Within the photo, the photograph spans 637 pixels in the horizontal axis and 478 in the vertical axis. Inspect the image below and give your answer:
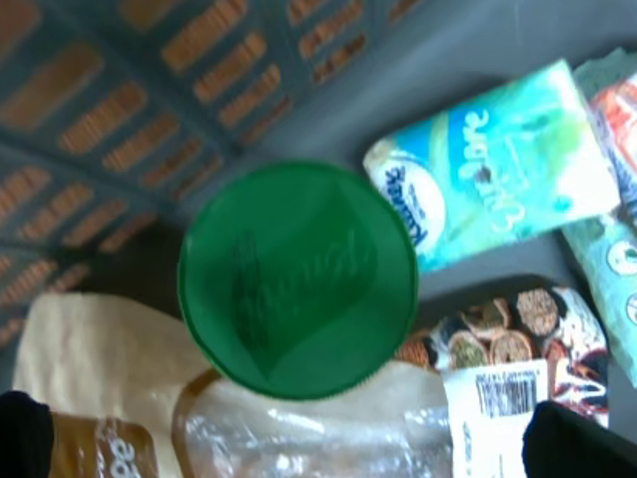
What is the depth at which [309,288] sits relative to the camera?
13.7 cm

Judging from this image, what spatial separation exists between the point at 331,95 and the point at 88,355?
0.457 feet

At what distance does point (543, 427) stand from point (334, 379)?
0.187ft

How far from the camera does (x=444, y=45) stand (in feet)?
0.703

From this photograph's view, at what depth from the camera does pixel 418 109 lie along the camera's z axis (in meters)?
0.215

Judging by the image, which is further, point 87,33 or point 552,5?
point 552,5

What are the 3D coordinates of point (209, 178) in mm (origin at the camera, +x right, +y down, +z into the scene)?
(-45, -25, 205)

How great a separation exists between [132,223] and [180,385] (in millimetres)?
66

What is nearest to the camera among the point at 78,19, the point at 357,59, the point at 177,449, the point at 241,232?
the point at 78,19

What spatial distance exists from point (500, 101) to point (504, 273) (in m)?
0.072

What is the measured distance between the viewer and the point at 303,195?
0.447 ft

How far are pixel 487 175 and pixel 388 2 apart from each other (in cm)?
7.1

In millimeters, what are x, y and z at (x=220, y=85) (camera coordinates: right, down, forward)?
(-31, -48, 155)

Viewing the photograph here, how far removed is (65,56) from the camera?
0.105 meters

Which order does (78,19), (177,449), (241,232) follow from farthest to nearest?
(177,449)
(241,232)
(78,19)

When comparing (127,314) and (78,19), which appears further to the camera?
(127,314)

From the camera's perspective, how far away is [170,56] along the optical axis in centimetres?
12.8

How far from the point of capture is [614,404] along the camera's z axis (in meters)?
0.207

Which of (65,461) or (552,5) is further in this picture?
(552,5)

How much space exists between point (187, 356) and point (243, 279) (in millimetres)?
59

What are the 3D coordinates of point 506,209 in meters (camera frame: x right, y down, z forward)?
(0.063, -0.010, 0.174)

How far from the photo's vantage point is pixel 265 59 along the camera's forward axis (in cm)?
16.0

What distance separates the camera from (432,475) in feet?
0.569
